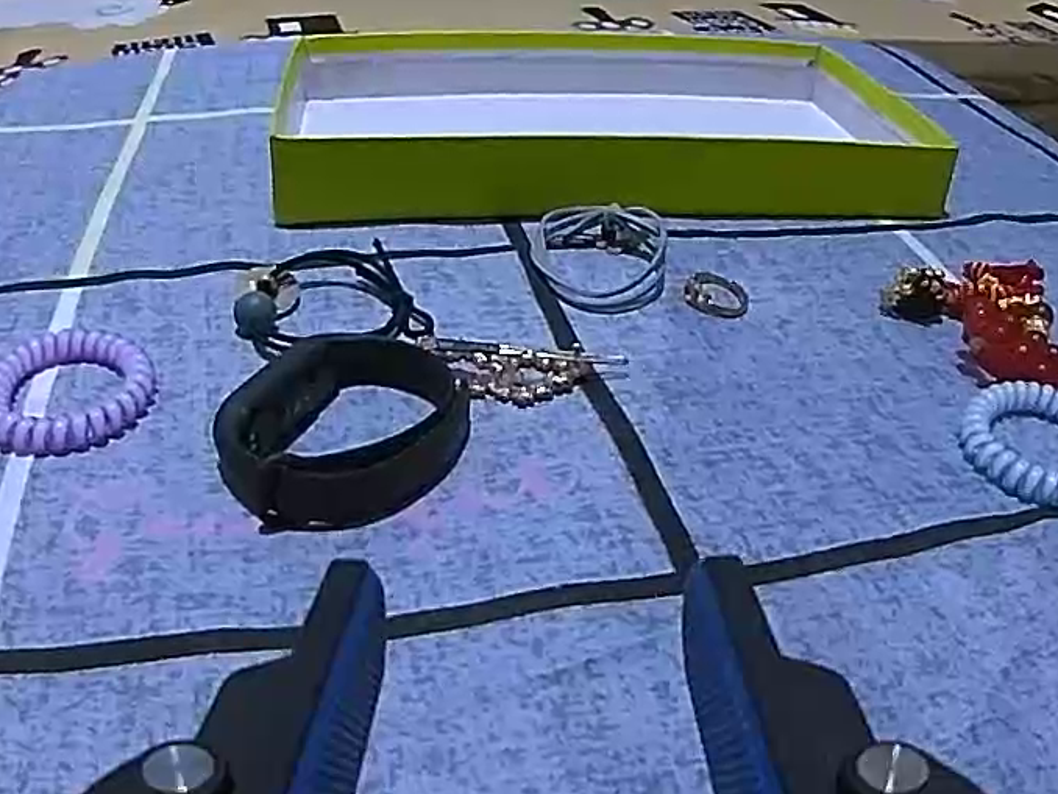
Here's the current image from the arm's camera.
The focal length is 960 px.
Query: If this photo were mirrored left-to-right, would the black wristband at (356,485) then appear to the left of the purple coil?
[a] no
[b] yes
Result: b
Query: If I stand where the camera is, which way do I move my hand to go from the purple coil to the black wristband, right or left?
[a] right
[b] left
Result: a
